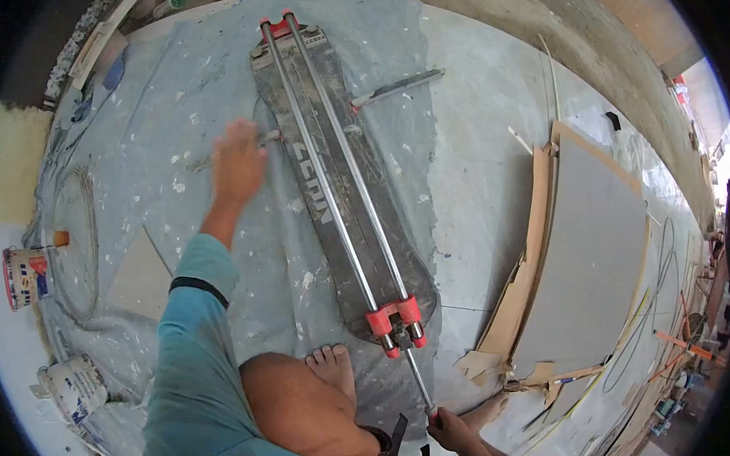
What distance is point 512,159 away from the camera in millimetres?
505

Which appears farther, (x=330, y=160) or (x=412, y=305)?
(x=330, y=160)

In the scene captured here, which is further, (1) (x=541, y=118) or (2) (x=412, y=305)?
(1) (x=541, y=118)

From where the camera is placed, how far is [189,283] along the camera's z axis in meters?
0.255

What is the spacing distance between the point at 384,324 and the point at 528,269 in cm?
36.8

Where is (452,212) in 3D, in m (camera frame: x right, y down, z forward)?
(0.183, -0.033, 0.506)

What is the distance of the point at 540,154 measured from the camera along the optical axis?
49.3 centimetres

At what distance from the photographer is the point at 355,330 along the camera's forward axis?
1.549ft

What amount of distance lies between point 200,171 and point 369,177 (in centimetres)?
38.8

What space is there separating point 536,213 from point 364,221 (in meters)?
0.409

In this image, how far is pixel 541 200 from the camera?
50.0 cm

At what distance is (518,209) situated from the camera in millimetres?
513

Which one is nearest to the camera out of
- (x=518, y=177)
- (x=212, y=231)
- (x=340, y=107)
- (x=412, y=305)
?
(x=212, y=231)

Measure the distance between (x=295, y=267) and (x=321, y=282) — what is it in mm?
62

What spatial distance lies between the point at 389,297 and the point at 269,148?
0.388 metres

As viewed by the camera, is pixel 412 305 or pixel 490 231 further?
pixel 490 231

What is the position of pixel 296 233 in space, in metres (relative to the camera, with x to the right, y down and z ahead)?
(-0.134, 0.011, 0.481)

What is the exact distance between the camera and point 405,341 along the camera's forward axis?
1.365ft

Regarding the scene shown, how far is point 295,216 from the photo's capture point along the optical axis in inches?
18.99

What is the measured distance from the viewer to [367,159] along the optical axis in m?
0.466

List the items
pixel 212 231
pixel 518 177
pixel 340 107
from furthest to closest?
pixel 518 177 → pixel 340 107 → pixel 212 231

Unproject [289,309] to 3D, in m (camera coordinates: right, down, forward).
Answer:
(-0.161, 0.173, 0.500)

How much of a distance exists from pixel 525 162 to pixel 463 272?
1.020 feet
